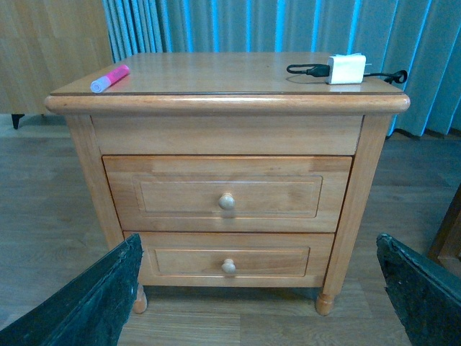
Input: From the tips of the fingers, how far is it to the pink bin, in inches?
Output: pink bin not visible
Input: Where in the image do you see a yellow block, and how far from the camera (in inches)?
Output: no yellow block in this image
